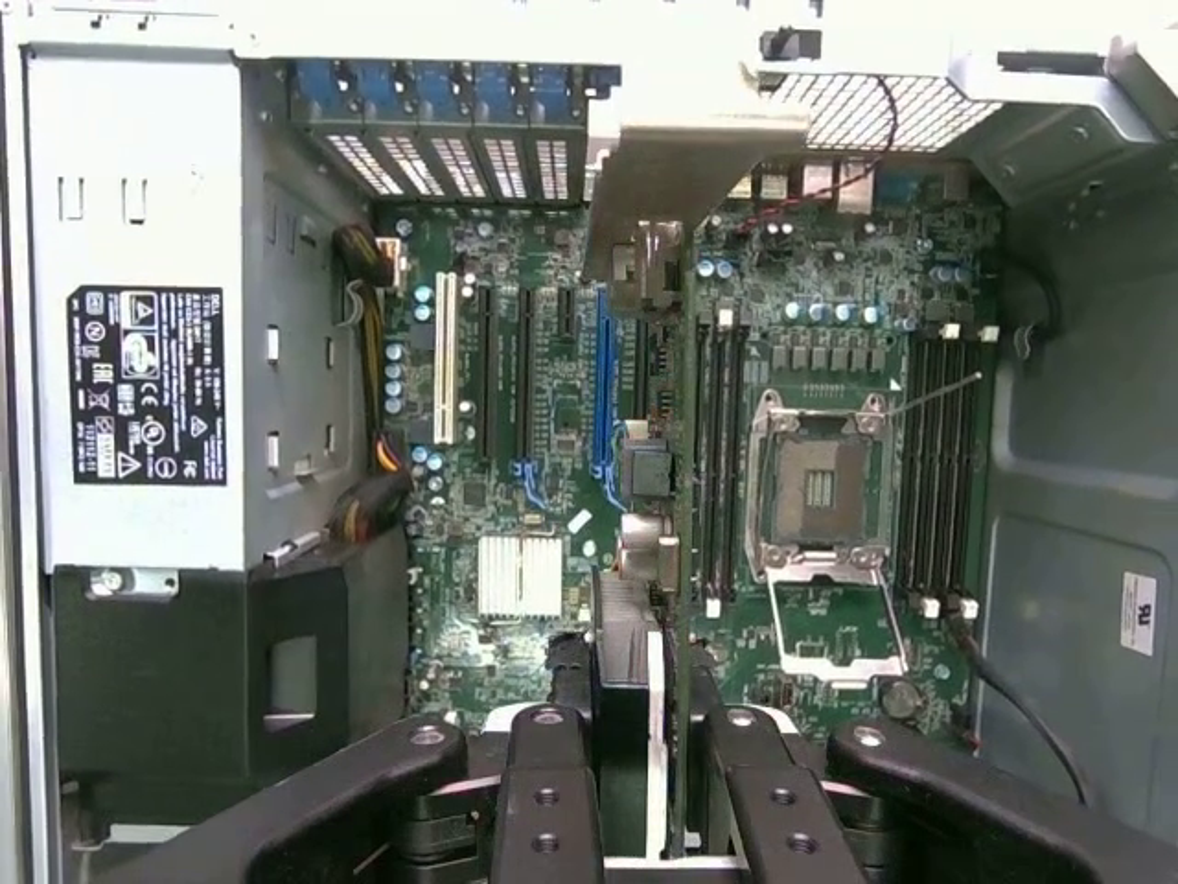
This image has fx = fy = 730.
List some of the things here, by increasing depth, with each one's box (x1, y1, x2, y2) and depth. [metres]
1. black cable: [1001, 250, 1064, 343]; 0.338 m
2. black cable: [950, 617, 1095, 807]; 0.357 m
3. green motherboard: [379, 171, 1001, 739]; 0.377 m
4. silver heatsink: [479, 536, 563, 619]; 0.380 m
5. metal CPU socket: [745, 390, 891, 582]; 0.383 m

